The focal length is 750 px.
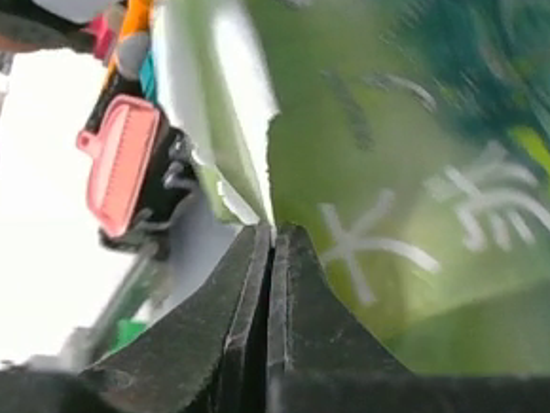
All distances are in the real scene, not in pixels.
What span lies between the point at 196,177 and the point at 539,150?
61.2cm

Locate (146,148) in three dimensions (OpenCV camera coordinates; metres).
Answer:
(-0.131, -0.060, 0.771)

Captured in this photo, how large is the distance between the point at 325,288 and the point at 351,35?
0.378 ft

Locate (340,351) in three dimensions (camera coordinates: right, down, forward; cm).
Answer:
(0.7, 1.6, 8.4)

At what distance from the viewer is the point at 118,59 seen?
0.797 m

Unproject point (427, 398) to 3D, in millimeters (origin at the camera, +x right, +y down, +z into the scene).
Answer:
(7, 8, 33)

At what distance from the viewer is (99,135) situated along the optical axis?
868mm

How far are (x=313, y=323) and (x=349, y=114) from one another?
4.05 inches

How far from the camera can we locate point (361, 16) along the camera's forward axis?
20.9cm

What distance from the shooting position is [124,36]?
2.610 feet

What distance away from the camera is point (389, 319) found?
161 mm

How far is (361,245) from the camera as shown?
0.169 m

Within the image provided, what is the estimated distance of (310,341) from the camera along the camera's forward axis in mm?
87

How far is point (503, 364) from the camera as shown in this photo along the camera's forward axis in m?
0.172

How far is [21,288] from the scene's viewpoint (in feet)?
8.891
